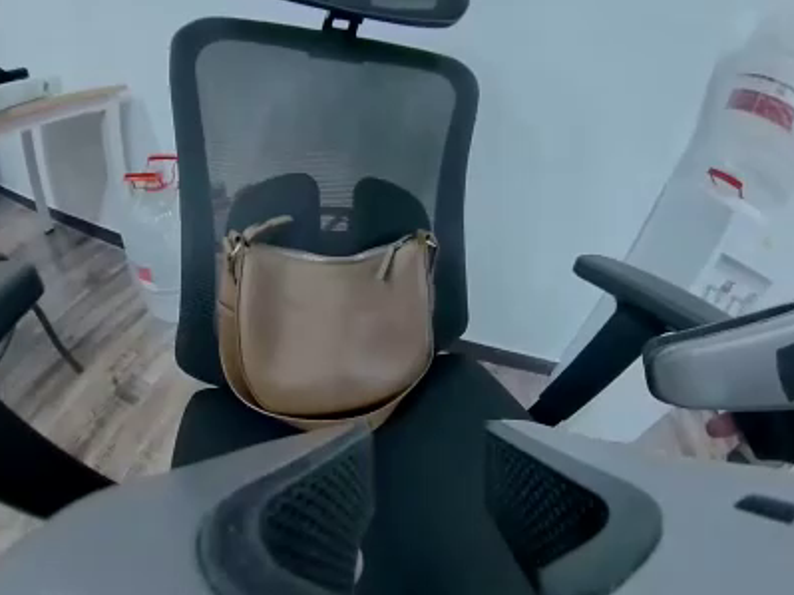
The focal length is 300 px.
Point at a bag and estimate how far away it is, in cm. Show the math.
Position in the image: (323, 339)
Edges: (218, 320), (431, 328)
Size in the image = sqrt((431 - 218)^2 + (328 - 320)^2) = 213 px
Actual size ≈ 27.9 cm
Depth = focal length * actual size / size in the image = 300 * 27.9 / 213 = 39.3 cm
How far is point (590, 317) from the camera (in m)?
0.94
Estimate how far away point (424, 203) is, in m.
0.49
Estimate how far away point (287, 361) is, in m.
0.34
